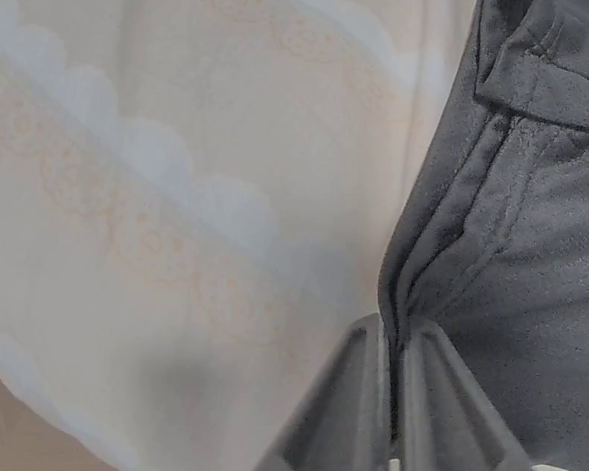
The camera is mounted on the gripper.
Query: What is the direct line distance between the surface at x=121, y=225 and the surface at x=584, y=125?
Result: 14.9 centimeters
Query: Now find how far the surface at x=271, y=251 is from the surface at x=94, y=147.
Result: 5.8 centimeters
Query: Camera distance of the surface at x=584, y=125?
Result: 10.5 centimeters
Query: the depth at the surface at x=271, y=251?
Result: 10.3 centimeters
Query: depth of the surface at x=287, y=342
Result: 10.1 centimeters
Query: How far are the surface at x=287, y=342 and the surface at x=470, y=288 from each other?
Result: 5.1 centimeters
